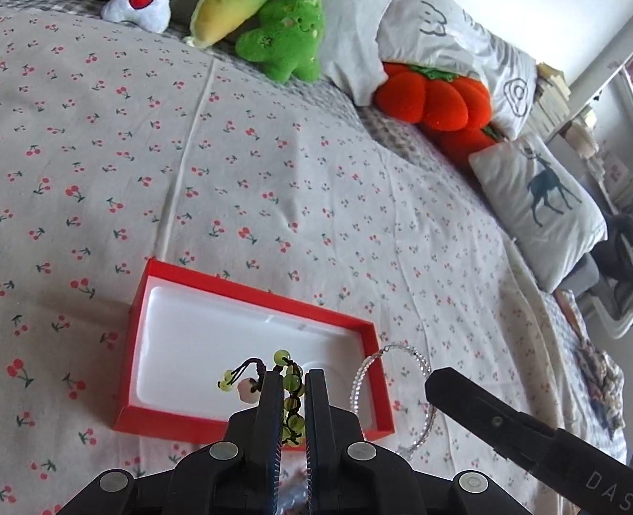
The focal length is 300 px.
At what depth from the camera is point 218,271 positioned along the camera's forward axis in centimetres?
28.4

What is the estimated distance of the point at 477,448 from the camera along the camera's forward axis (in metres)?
0.333

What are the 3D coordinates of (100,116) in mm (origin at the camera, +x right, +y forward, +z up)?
(-214, 289, 146)

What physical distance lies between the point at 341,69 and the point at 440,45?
348 millimetres

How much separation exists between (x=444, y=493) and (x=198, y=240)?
0.263 meters

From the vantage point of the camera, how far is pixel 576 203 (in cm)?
72.9

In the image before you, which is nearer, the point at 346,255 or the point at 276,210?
the point at 276,210

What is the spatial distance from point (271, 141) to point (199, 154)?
0.306 ft

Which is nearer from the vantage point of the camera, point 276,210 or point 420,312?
point 276,210

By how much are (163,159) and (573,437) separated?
1.209 feet

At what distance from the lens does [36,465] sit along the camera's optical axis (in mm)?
122

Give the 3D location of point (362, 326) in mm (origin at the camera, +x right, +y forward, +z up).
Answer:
(37, 278, -54)

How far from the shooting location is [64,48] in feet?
0.896

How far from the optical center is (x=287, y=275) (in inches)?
12.63

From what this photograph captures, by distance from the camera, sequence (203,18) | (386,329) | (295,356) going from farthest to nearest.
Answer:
(203,18)
(386,329)
(295,356)

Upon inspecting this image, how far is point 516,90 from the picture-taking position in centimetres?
96.0

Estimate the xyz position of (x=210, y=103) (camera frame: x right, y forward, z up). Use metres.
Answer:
(-0.121, 0.374, 0.181)

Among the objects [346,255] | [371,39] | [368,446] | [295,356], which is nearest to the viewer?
[368,446]

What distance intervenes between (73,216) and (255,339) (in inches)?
6.69

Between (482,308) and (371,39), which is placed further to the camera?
(371,39)

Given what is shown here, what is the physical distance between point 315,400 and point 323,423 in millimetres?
11

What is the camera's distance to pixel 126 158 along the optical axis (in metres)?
0.291

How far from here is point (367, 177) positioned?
0.490m
